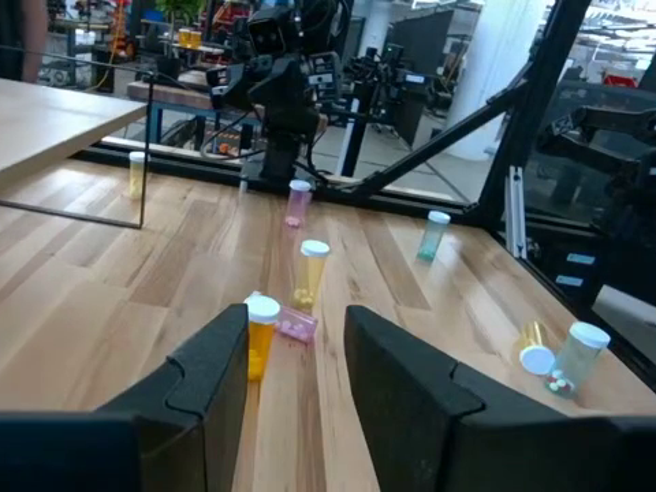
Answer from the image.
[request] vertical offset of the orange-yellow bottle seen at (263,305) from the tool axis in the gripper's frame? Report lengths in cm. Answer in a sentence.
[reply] The up/down move of the end effector in its own frame that lines it up with the orange-yellow bottle seen at (263,305) is 9.2 cm down.
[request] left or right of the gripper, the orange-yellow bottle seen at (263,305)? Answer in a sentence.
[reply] The lateral correction needed for the orange-yellow bottle seen at (263,305) is to the left.
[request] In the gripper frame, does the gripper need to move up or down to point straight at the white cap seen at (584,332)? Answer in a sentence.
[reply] To aim directly at the white cap seen at (584,332), the end effector must shift, in its own frame, down.
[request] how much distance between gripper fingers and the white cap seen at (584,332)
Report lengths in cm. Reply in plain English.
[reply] Straight-line range from the fingertips to the white cap seen at (584,332): 36.4 cm.
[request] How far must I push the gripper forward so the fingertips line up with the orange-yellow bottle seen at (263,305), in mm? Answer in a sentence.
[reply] The approach depth from the fingertips to the orange-yellow bottle seen at (263,305) is about 192 mm.
